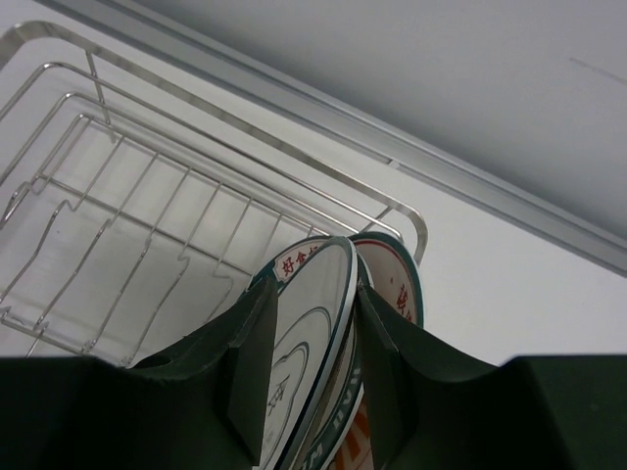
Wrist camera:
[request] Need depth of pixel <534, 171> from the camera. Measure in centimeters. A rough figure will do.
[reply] 44 centimeters
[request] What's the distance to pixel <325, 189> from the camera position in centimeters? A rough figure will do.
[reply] 39 centimeters
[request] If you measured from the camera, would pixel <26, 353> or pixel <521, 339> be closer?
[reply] Pixel <26, 353>
